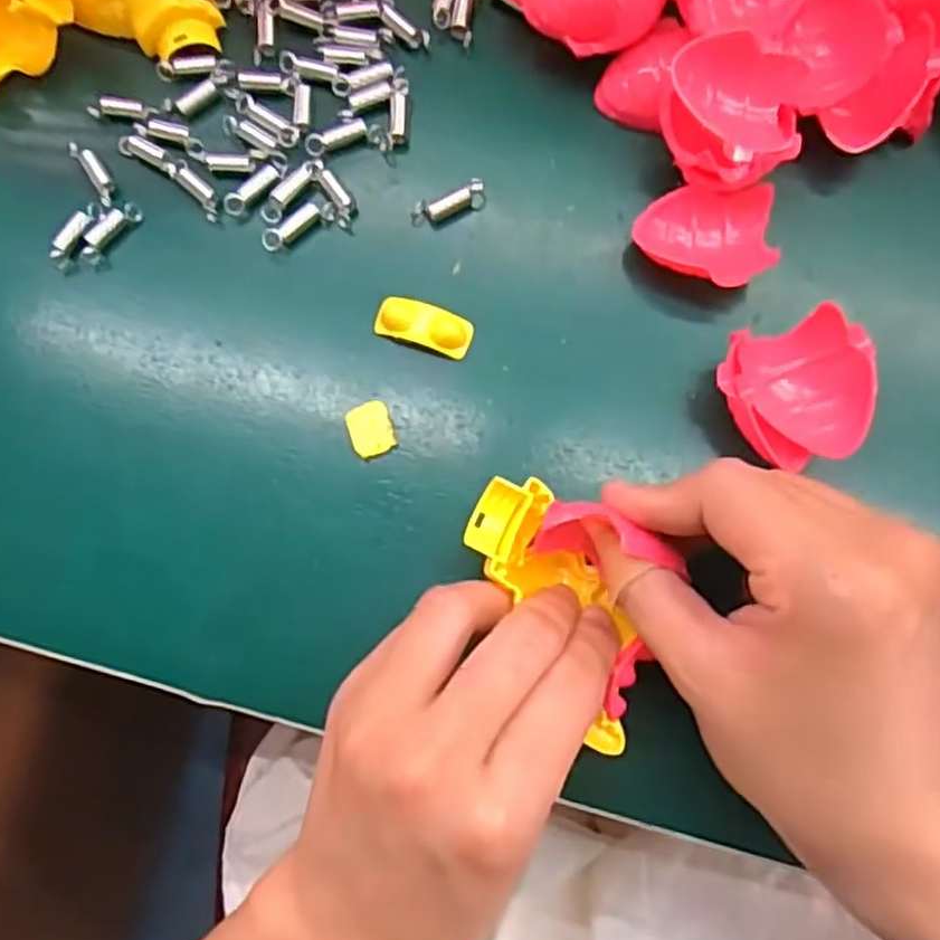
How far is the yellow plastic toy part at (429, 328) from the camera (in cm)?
27.2
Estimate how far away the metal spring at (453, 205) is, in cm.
28.1
